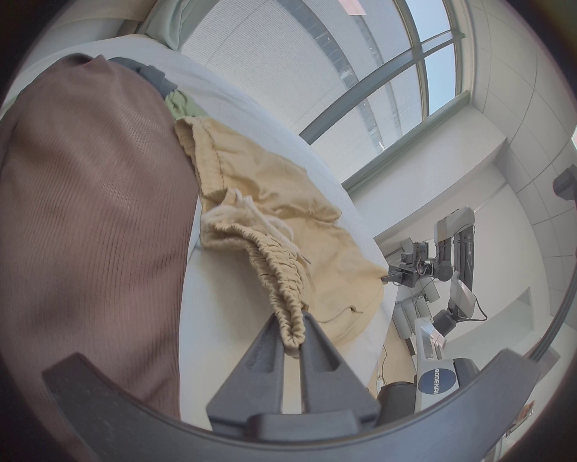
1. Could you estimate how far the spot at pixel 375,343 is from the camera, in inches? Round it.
11 in
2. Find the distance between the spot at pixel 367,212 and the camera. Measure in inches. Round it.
78 in
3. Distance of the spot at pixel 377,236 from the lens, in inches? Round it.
75 in
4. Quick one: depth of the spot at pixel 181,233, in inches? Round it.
4 in
